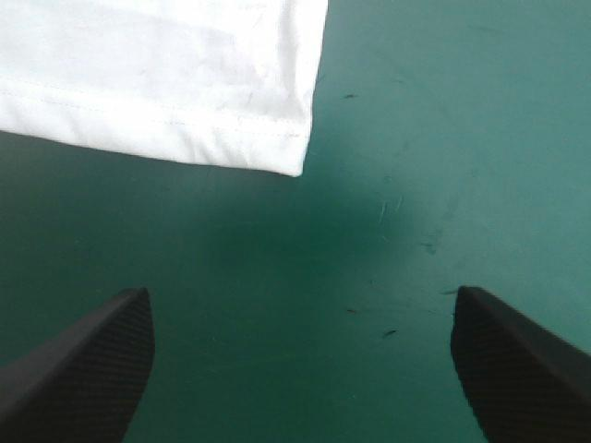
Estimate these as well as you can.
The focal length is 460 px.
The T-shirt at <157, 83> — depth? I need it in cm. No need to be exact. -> 18 centimetres
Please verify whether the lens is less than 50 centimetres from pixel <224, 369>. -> yes
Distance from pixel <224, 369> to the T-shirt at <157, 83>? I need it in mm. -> 123 millimetres
